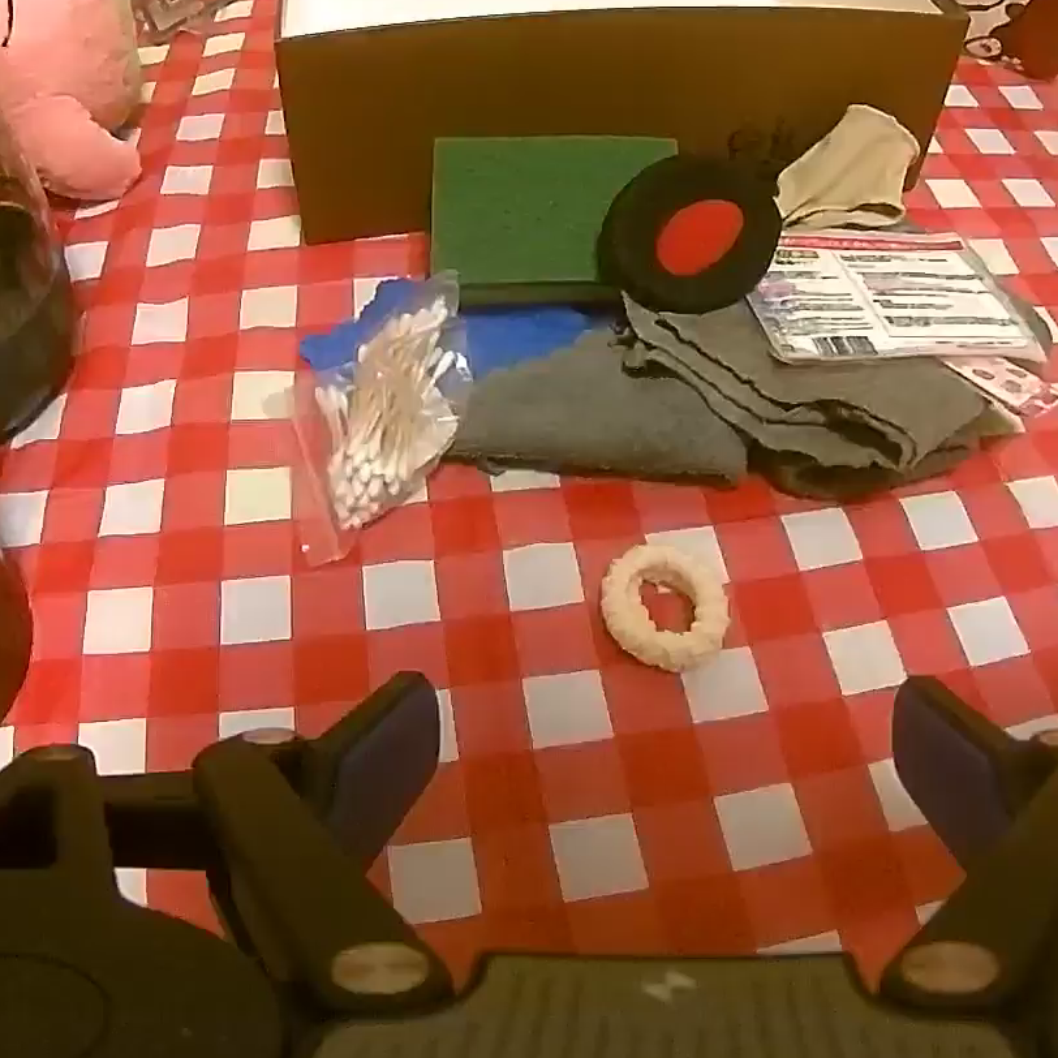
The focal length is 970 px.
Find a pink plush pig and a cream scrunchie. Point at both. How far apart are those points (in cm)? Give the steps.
Pink plush pig: at (20, 18), depth ~ 37.3 cm
Cream scrunchie: at (665, 607), depth ~ 34.9 cm
Offset across the image ~ 42.6 cm
Depth offset = 37.3 - 34.9 = 2.4 cm
Total distance = sqrt(offset across the image**2 + depth offset**2) = sqrt(42.6**2 + 2.4**2) = 42.7 cm
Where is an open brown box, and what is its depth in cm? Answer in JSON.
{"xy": [619, 57], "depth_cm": 41.7}
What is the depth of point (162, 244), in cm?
44.4
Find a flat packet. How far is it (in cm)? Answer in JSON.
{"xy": [893, 292], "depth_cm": 43.3}
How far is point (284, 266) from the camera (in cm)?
44.3
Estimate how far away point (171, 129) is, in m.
0.504
